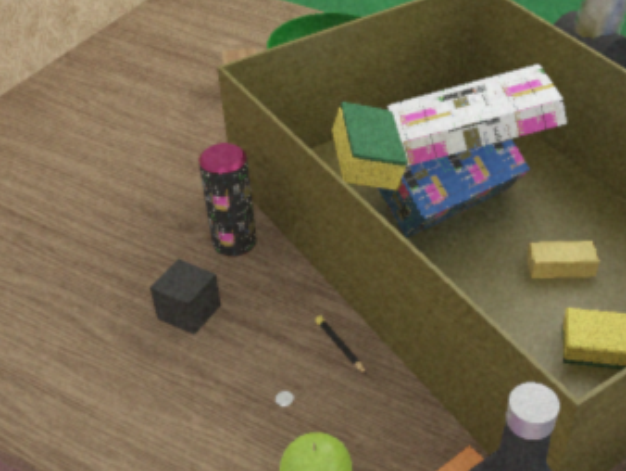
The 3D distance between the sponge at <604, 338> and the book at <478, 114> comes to 29.0 centimeters.
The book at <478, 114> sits 99.1 centimeters from the camera.
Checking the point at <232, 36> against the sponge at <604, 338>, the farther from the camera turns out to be the point at <232, 36>.
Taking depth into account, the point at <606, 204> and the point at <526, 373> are 45.7 centimeters apart.
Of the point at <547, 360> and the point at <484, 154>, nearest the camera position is the point at <547, 360>.
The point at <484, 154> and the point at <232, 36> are 55.5 centimeters apart.
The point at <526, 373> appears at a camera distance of 71.5 centimeters.
